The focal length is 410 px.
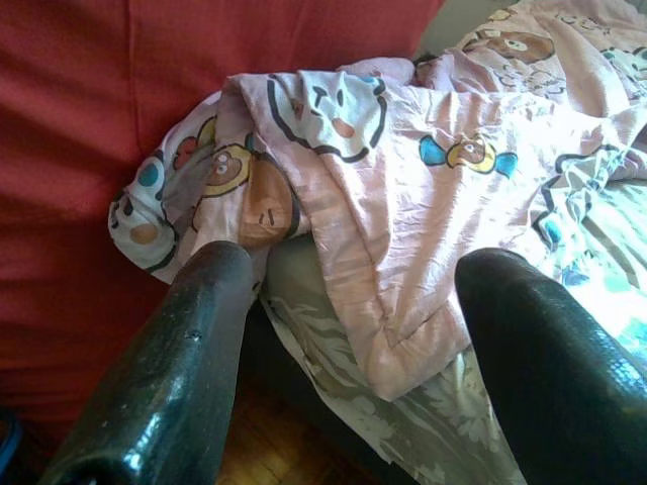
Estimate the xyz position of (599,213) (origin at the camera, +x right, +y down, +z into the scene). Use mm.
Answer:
(382, -40, 558)

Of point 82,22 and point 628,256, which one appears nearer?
point 82,22

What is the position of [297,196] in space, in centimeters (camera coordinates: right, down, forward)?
(-2.9, -5.1, 45.3)

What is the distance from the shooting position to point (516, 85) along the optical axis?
774mm

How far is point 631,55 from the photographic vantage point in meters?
0.95

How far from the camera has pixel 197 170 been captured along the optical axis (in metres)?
0.49

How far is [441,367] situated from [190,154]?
1.208 ft

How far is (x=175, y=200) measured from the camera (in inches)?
19.02

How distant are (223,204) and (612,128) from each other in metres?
0.57

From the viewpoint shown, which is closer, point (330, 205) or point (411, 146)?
point (330, 205)

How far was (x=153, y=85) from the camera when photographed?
0.44 m

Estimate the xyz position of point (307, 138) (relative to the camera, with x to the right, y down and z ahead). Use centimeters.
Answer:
(-1.9, -12.3, 48.3)

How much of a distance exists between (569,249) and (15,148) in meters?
0.60

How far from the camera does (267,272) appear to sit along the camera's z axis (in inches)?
20.52

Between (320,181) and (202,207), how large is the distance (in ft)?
0.44

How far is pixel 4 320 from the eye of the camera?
470 mm

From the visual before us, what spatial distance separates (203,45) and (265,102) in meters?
0.09

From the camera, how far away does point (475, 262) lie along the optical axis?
0.320 feet

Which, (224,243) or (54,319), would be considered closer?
(224,243)

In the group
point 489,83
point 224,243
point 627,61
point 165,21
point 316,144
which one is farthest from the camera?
point 627,61

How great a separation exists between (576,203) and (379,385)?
0.36 meters

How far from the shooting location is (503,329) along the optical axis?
0.08 metres

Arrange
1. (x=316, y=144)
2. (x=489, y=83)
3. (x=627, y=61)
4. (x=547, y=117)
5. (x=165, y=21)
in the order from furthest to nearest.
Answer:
(x=627, y=61) → (x=489, y=83) → (x=547, y=117) → (x=316, y=144) → (x=165, y=21)
